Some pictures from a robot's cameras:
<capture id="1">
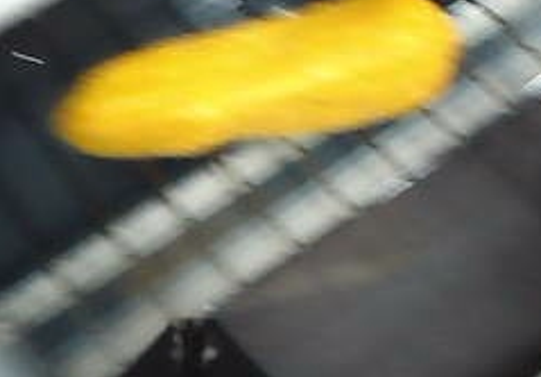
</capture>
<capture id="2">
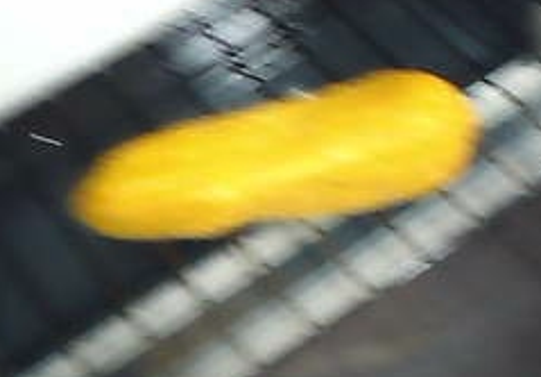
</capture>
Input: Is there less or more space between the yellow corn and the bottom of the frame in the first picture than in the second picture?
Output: More
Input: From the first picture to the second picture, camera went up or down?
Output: Up
